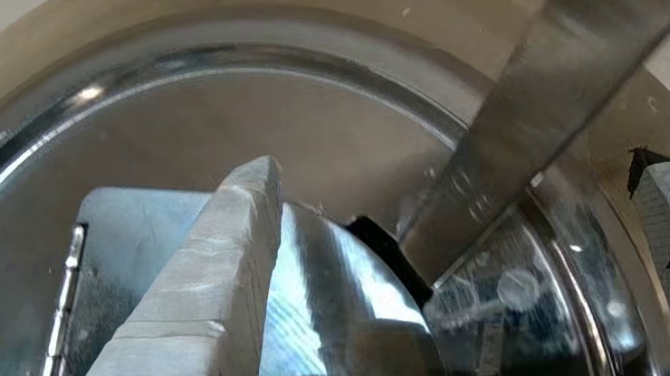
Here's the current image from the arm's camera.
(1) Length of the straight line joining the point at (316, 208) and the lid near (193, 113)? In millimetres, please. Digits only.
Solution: 53
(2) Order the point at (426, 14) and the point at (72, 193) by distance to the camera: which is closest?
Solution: point at (72, 193)
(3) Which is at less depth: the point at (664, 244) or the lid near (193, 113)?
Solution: point at (664, 244)
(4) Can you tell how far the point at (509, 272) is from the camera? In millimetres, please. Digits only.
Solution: 99
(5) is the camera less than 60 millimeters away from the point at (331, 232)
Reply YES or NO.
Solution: NO
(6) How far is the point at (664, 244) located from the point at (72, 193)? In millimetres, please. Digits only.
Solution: 118
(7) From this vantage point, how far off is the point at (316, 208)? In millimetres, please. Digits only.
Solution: 114
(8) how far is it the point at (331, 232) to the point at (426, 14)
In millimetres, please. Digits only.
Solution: 76
